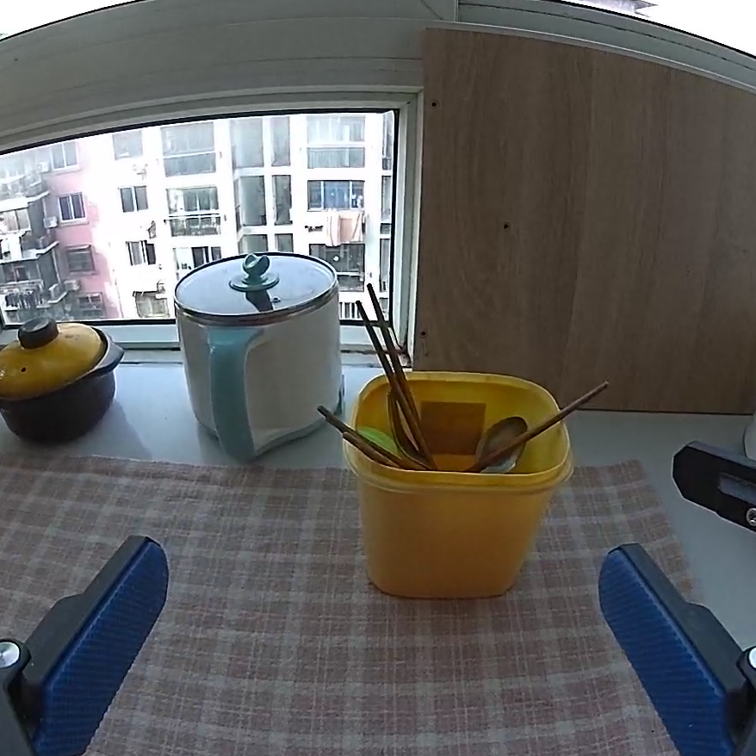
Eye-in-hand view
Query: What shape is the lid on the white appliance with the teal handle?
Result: The lid is round.
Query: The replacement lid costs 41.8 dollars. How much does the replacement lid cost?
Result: The replacement lid costs 41.8 dollars.
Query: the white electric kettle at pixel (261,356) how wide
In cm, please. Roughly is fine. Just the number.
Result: 16
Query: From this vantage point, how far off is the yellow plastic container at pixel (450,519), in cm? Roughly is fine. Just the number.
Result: 32
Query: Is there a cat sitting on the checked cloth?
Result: No, there is no cat on the cloth.
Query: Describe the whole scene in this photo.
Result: A yellow plastic container holding chopsticks and other utensils stands on a checked cloth, with blue gripper pads visible on both sides. Behind it are a white lidded pot with a teal handle and a dark pot with a yellow lid. A window looks out on apartment buildings, and a wooden panel covers the area to its right.
